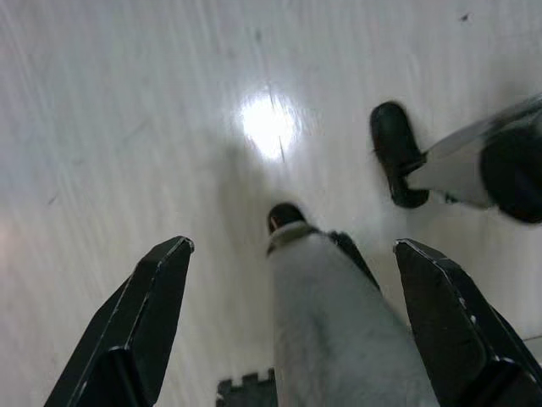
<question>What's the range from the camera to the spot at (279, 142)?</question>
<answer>About 23.6 inches.</answer>
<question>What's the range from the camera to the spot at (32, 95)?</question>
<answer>About 23.6 inches.</answer>
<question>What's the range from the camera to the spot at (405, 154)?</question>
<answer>About 21.2 inches.</answer>
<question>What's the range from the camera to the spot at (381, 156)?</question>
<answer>About 22.4 inches.</answer>
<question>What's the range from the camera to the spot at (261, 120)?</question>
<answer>About 23.3 inches.</answer>
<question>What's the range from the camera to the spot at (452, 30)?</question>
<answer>About 22.2 inches.</answer>
